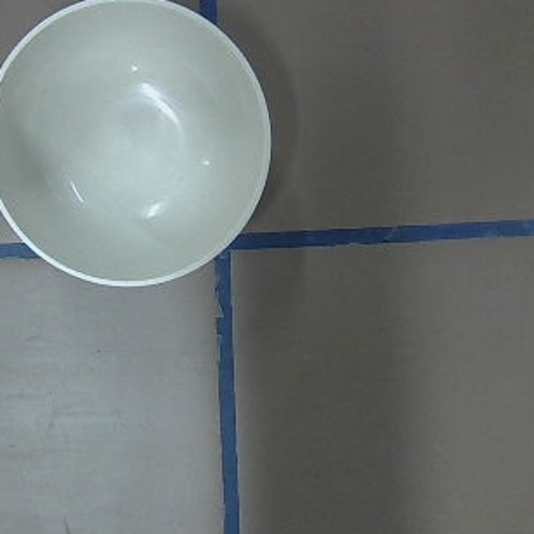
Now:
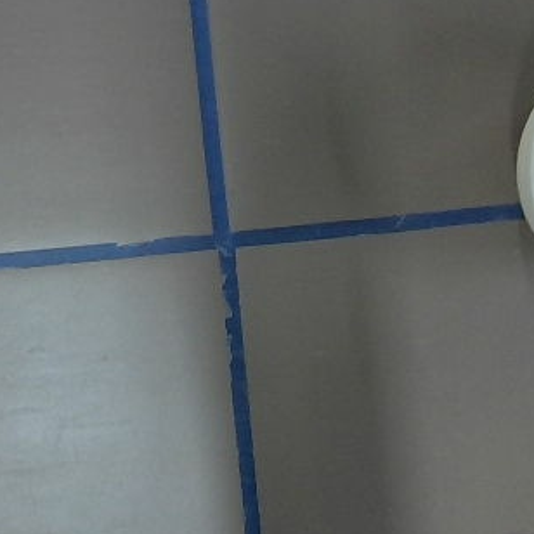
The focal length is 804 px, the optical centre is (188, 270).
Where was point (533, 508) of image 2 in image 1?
[508, 522]
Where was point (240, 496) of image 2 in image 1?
[222, 492]
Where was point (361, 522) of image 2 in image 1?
[339, 525]
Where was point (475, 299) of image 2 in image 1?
[460, 313]
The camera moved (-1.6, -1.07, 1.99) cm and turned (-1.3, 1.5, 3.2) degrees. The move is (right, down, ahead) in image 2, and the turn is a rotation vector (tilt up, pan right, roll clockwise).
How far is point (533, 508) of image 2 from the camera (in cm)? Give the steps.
In image 1: (508, 522)
Lens distortion: small
Without the rotation = (508, 522) rotated by (1.3, -1.5, -3.2) degrees = (495, 482)
Parallax in x = 495 - 533 = -38 px
Pixels from centre = 495 - 188 = 307 px
Depth = (focal length * move right - pixels from centre * move ahead) / parallax = (804 * (-1.6) - 307 * 1.99) / (-38) = (-1286.4 - 610.93) / (-38) = -1897.33 / (-38) = 49.9 cm
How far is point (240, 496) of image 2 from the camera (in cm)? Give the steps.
In image 1: (222, 492)
Lens distortion: small
Without the rotation = (222, 492) rotated by (1.3, -1.5, -3.2) degrees = (213, 471)
Parallax in x = 213 - 240 = -27 px
Pixels from centre = 213 - 188 = 25 px
Depth = (focal length * move right - pixels from centre * move ahead) / parallax = (804 * (-1.6) - 25 * 1.99) / (-27) = (-1286.4 - 49.75) / (-27) = -1336.15 / (-27) = 49.5 cm
